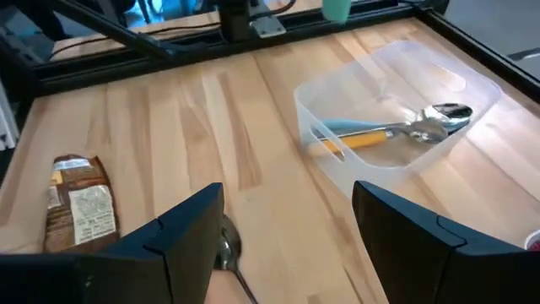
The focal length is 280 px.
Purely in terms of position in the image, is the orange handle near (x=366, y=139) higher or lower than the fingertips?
higher
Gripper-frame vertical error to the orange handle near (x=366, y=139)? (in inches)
down: 2.1 inches
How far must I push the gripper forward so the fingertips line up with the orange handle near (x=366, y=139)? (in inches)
~9.2 inches
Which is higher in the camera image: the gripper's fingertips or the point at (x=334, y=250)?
the gripper's fingertips
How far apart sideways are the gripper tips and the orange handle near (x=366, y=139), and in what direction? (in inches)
right: 4.5 inches
